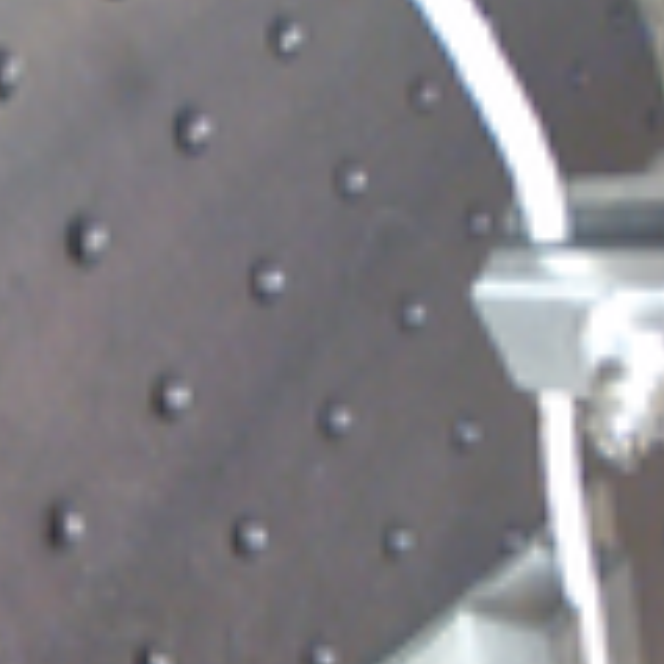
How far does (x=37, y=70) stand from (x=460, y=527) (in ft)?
0.373

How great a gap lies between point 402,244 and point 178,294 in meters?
0.052

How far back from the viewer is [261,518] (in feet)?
0.532

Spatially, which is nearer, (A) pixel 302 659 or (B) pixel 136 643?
(B) pixel 136 643

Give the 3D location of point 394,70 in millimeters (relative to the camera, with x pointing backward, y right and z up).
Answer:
(-182, 13, 41)

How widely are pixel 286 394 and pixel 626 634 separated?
87 millimetres

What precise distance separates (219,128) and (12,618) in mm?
74

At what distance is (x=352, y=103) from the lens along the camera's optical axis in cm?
17.6

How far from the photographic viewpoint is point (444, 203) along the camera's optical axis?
0.190 metres

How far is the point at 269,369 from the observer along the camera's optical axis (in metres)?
0.164

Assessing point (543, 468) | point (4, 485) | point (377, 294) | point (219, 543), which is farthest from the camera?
point (543, 468)

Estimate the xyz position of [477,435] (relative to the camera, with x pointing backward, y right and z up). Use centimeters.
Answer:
(-19.5, 3.2, -1.7)

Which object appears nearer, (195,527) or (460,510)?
(195,527)

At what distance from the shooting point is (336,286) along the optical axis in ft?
0.567

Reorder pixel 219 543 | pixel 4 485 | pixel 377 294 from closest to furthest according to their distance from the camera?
pixel 4 485, pixel 219 543, pixel 377 294

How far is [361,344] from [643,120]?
0.365 feet

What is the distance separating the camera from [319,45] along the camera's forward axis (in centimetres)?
17.1

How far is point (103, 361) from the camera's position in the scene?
145mm

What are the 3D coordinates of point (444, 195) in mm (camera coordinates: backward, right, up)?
(-190, 24, 22)

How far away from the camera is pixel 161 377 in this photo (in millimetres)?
156

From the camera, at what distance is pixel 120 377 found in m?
0.147
